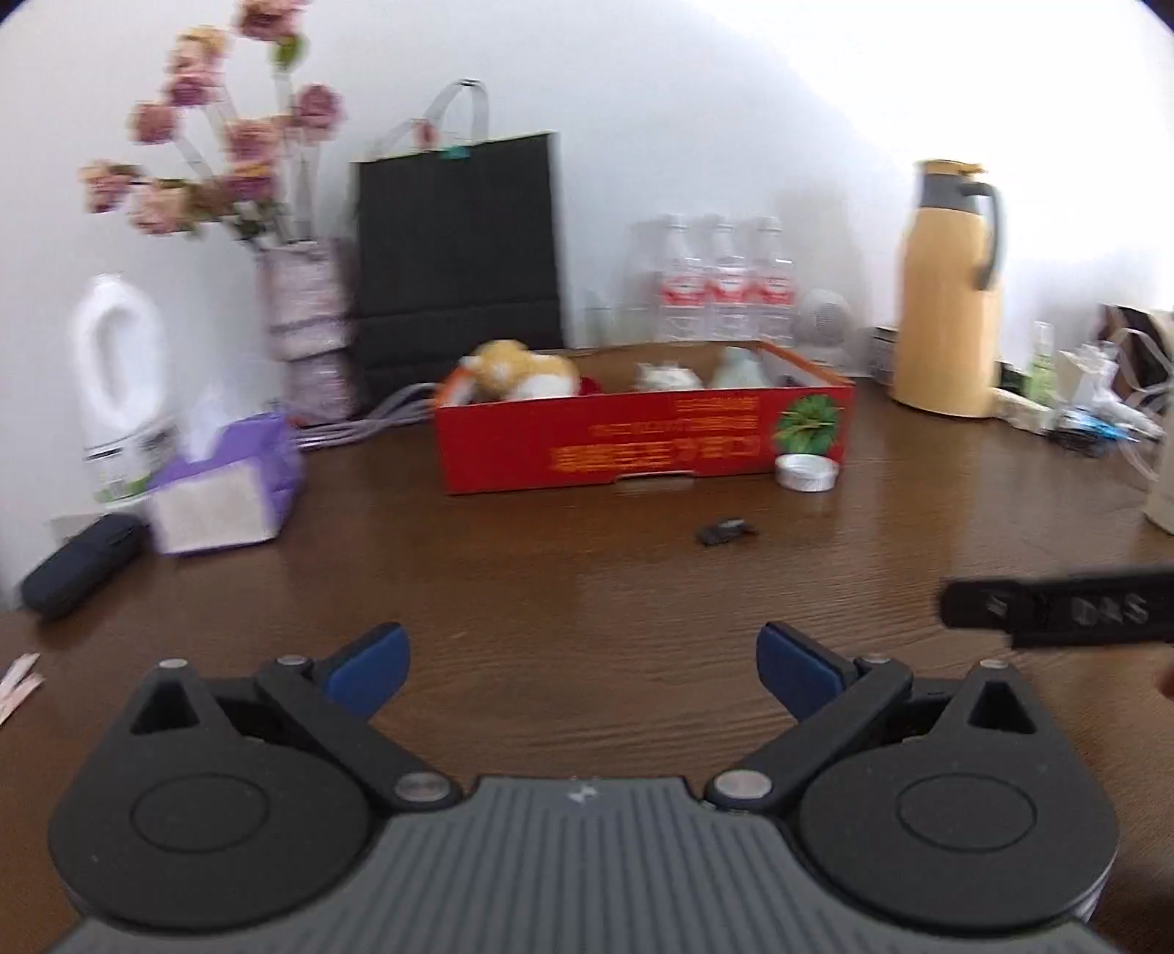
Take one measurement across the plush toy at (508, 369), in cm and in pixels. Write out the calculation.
Physical span ≈ 10.4 cm
Opposite edges: (470, 369), (576, 369)
Apparent span = 576 − 470 = 106 px
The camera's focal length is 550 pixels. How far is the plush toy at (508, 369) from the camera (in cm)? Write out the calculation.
Distance = focal length × physical span / apparent span = 550 × 10.4 / 106 = 54.0 cm
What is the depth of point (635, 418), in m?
0.392
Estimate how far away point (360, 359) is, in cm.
61.4
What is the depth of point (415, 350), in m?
0.613
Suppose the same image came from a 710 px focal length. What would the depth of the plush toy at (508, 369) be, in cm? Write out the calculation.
Distance = focal length × physical span / apparent span = 710 × 10.4 / 106 = 69.7 cm
